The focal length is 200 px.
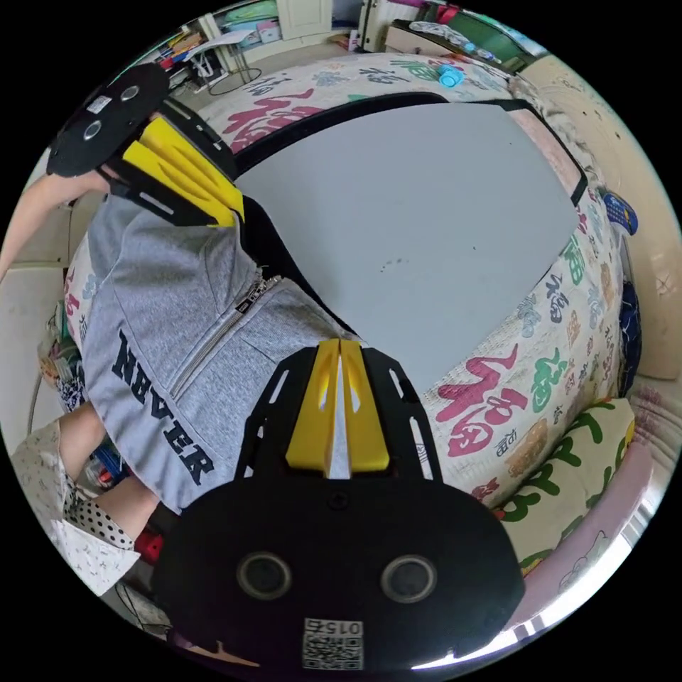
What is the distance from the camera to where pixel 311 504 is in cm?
4.3

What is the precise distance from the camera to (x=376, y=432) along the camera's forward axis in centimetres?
6.9

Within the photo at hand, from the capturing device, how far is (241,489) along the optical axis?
44 millimetres

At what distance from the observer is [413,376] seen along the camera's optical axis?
0.327 metres

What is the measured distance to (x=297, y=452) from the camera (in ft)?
0.203

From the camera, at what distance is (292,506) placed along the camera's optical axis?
1.65 inches

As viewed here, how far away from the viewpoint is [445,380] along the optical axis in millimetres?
319

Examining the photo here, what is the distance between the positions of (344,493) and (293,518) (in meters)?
0.015

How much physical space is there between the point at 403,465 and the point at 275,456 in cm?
4.3

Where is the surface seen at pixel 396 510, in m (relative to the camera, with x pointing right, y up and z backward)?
(0.014, -0.044, -0.041)

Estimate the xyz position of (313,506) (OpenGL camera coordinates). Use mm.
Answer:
(-8, -43, -42)

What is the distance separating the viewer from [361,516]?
0.132 feet

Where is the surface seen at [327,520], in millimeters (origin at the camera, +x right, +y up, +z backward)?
(-4, -45, -39)

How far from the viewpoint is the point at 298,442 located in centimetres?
6.5
